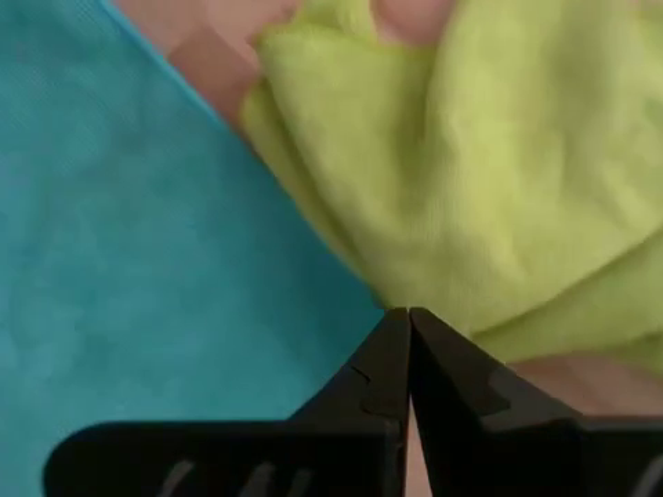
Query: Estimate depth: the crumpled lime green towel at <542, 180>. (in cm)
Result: 16.8
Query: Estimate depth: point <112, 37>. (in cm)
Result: 21.5
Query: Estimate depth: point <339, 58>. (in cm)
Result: 18.3
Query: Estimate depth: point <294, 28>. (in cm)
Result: 18.2
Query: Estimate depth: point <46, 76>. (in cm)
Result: 21.5
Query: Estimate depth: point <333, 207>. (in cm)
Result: 16.4
